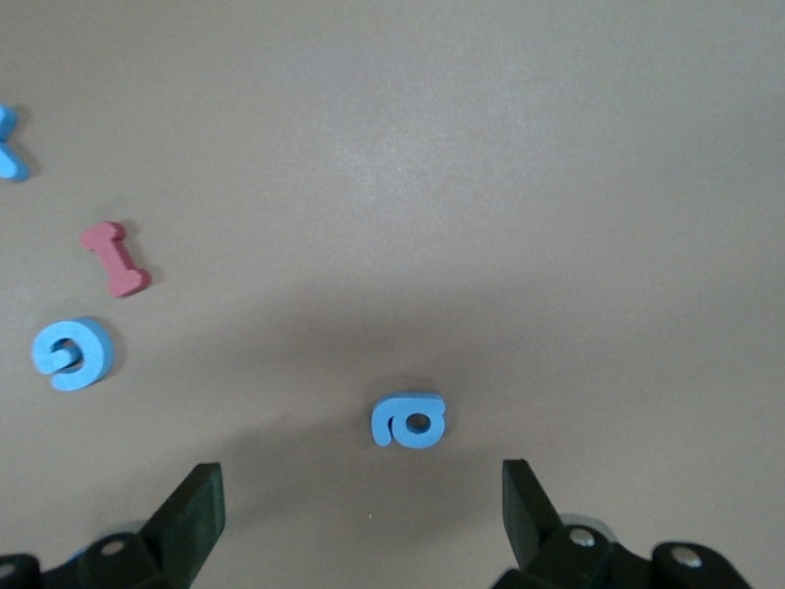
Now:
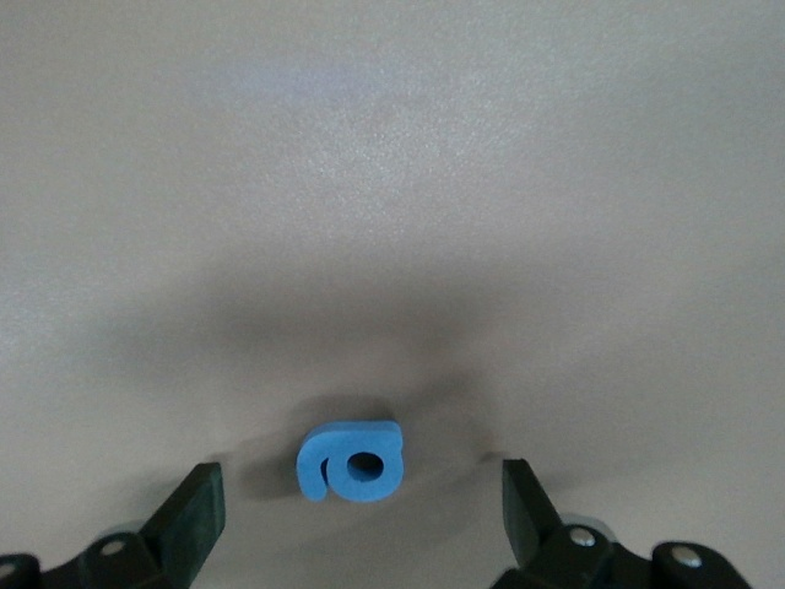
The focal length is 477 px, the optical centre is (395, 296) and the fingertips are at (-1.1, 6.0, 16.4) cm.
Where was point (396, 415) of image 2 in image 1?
[441, 389]
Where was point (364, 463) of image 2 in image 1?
[418, 420]
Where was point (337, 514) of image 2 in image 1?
[397, 457]
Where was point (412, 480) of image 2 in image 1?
[451, 434]
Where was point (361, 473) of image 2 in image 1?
[415, 427]
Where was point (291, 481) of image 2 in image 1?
[367, 431]
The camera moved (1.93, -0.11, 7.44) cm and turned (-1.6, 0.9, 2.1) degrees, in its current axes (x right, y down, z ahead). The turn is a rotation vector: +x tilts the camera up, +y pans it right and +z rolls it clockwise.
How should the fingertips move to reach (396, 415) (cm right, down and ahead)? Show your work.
In image 1: (441, 389)
Lens distortion: small
Without the rotation = (441, 389) rotated by (1.6, -0.9, -2.1) degrees = (436, 374)
Parallax in y = 374 - 415 = -41 px
Pixels from centre = 374 - 296 = 78 px
Depth = (focal length × move down - pixels from centre × move ahead) / parallax = (477 × (-0.11) - 78 × 7.44) / (-41) = (-52.47 - 580.32) / (-41) = -632.79 / (-41) = 15.4 cm
Right of the camera = (x - centre x) × depth / focal length = (396 - 395) × 15.4 / 477 = 0.0 cm
Down from the camera = (y - centre y) × depth / focal length = (415 - 296) × 15.4 / 477 = 3.8 cm
Offset = (right, down, depth) - fingertips = (0.0, 3.8, 15.4) - (-1.1, 6.0, 16.4) = (1.1, -2.2, -1.0) cm
Is that point where the fingertips would close? no
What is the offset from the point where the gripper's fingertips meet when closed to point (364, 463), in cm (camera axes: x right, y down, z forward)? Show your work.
In image 1: (418, 420)
Lens distortion: small
Without the rotation = (418, 420) rotated by (1.6, -0.9, -2.1) degrees = (415, 405)
Parallax in y = 405 - 463 = -58 px
Pixels from centre = 405 - 296 = 109 px
Depth = (focal length × move down - pixels from centre × move ahead) / parallax = (477 × (-0.11) - 109 × 7.44) / (-58) = (-52.47 - 810.96) / (-58) = -863.43 / (-58) = 14.9 cm
Right of the camera = (x - centre x) × depth / focal length = (364 - 395) × 14.9 / 477 = -1.0 cm
Down from the camera = (y - centre y) × depth / focal length = (463 - 296) × 14.9 / 477 = 5.2 cm
Offset = (right, down, depth) - fingertips = (-1.0, 5.2, 14.9) - (-1.1, 6.0, 16.4) = (0.1, -0.8, -1.5) cm
Is that point where the fingertips would close? yes
